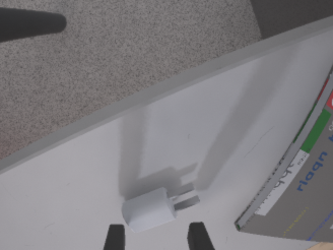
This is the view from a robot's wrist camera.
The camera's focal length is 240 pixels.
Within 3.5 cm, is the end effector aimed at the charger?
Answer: Yes
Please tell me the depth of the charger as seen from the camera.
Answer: 14 cm, roughly.
